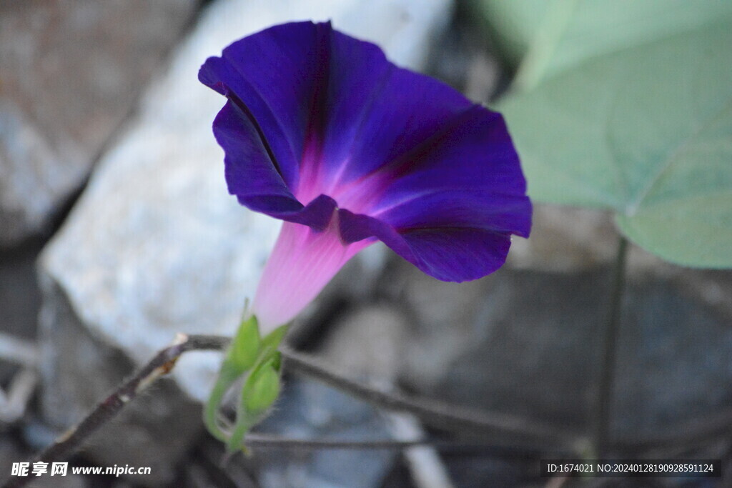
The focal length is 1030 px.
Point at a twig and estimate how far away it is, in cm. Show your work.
Pixel: (372, 446)
Edge pixels: (244, 441), (525, 454)
Apparent size = sqrt((525 - 244)^2 + (454 - 441)^2) = 281 px
Real size: about 5.0 cm
Depth = focal length * real size / apparent size = 1030 * 5.0 / 281 = 18.3 cm
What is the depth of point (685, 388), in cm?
26.1
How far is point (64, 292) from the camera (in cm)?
24.6
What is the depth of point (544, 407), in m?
0.269
